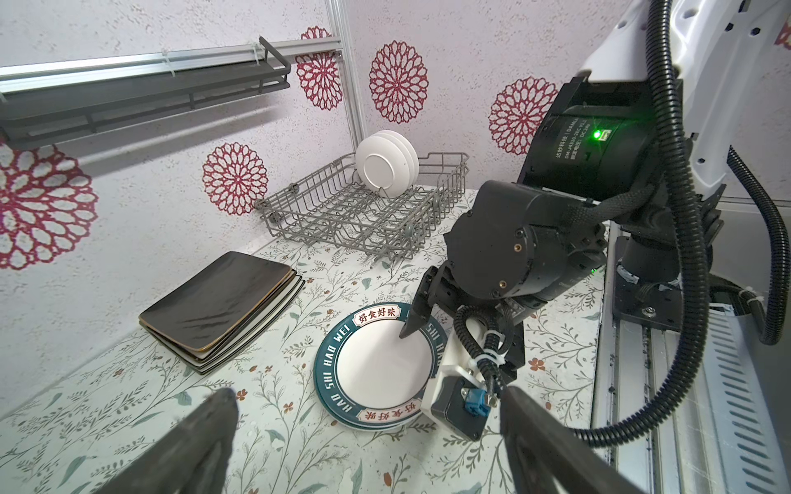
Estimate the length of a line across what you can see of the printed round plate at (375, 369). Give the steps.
Physical size ≈ 18.1 cm
Edge pixels: (350, 426), (400, 302)
Size in the image = √((400 − 350)² + (426 − 302)²) = 134 px
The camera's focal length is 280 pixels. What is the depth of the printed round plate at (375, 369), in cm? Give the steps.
Distance = focal length × physical size ÷ size in the image = 280 × 18.1 ÷ 134 = 37.8 cm
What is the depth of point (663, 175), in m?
0.166
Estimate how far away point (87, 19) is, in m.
0.462
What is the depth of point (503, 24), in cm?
63.1
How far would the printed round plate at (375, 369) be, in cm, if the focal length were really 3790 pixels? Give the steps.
Distance = focal length × physical size ÷ size in the image = 3790 × 18.1 ÷ 134 = 511.9 cm
